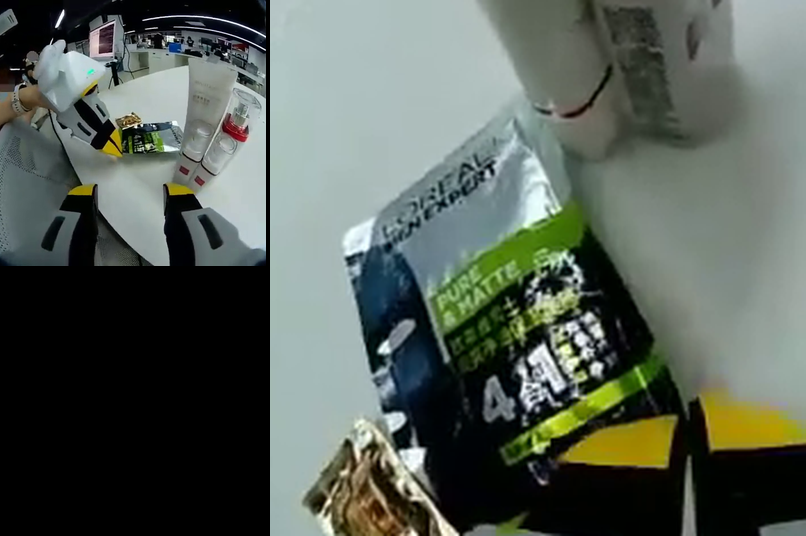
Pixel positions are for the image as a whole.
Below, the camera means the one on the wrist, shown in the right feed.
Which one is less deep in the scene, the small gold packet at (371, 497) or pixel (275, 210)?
The small gold packet at (371, 497).
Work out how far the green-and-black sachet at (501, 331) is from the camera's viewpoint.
16.9 centimeters.
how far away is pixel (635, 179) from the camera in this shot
18.5 centimeters.
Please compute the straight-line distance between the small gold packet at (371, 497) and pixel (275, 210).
17.9 centimeters.
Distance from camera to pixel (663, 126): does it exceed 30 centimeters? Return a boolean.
False
